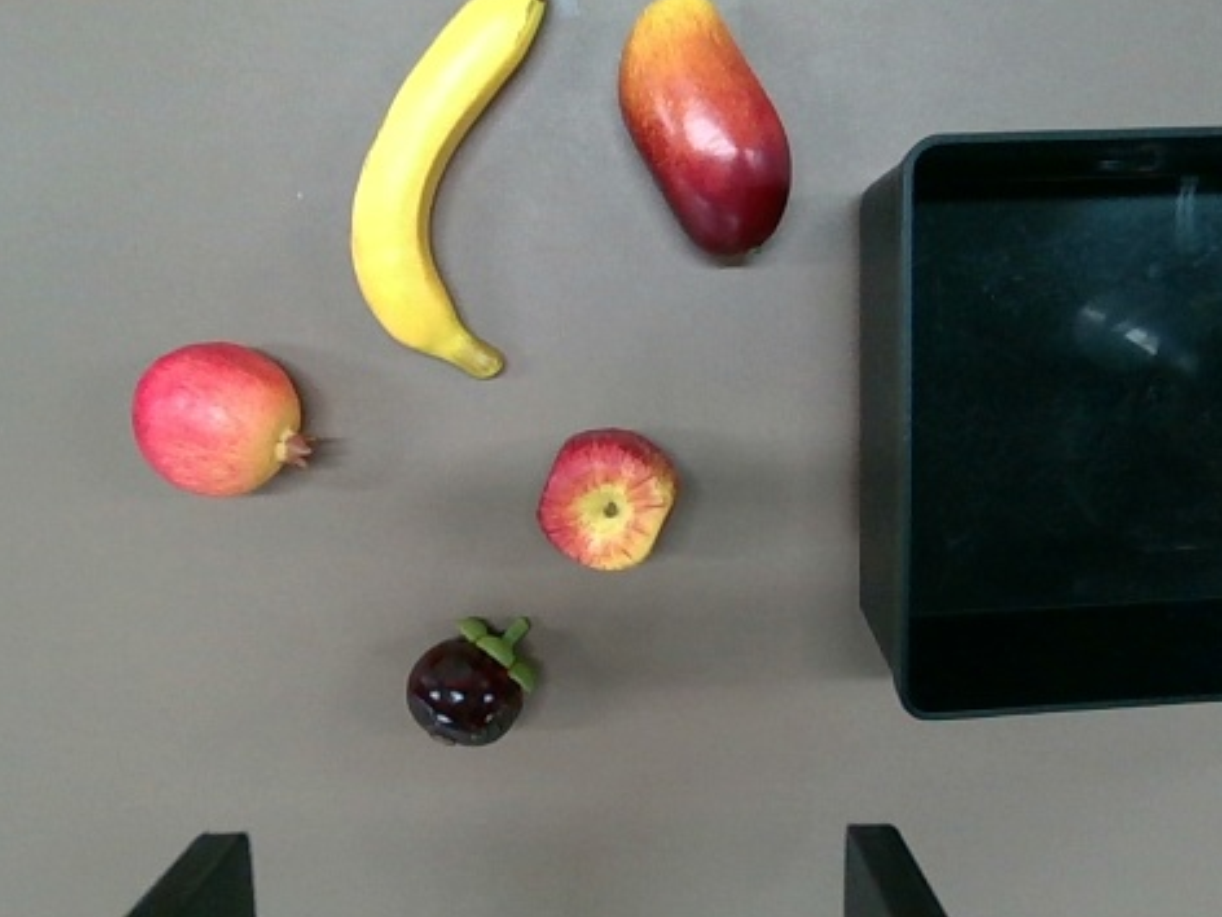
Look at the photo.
Operator: If the pinkish-red round fruit near column 216, row 407 drifted to the left in the image and the banana didn't move, would the two get closer horizontally?
Robot: no
Operator: If this image were projected onto a see-through screen, is the pinkish-red round fruit near column 216, row 407 on the right or left for viewers on the projector's side?
Robot: left
Operator: If the robot collected items in top-down order as shown in the photo, which of the oblong red-yellow fruit near column 700, row 117 or the apple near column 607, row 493 would be collected earlier?
Robot: the oblong red-yellow fruit
Operator: Someone told to hand over the left one of the banana and the oblong red-yellow fruit near column 700, row 117, as seen in this photo, gives the banana. Was that wrong?
Robot: no
